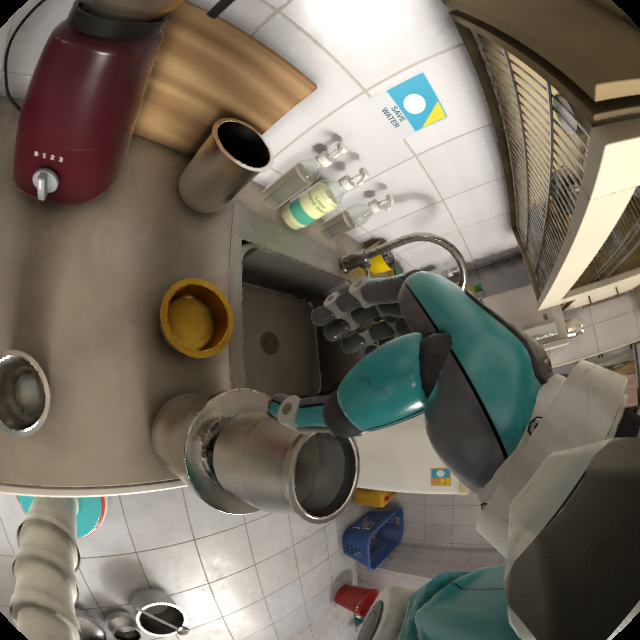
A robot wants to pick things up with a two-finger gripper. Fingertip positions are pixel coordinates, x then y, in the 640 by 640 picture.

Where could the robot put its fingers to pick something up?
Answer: [[167, 283], [179, 304]]

